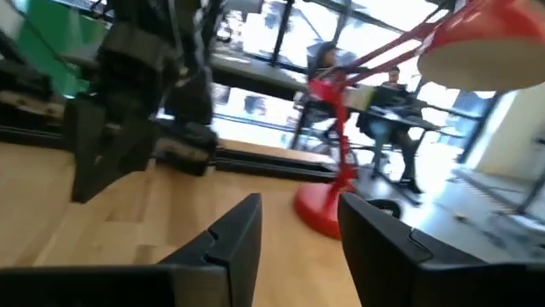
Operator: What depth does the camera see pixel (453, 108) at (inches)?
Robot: It's roughly 169.0 inches from the lens.
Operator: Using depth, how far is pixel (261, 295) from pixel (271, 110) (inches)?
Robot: About 127.6 inches.
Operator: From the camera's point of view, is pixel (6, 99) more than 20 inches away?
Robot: No
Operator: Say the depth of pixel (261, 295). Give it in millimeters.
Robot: Maybe 334 millimeters.
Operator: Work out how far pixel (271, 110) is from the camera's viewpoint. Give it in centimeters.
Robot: 350.1 centimeters from the camera.
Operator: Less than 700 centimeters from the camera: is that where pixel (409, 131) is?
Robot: Yes
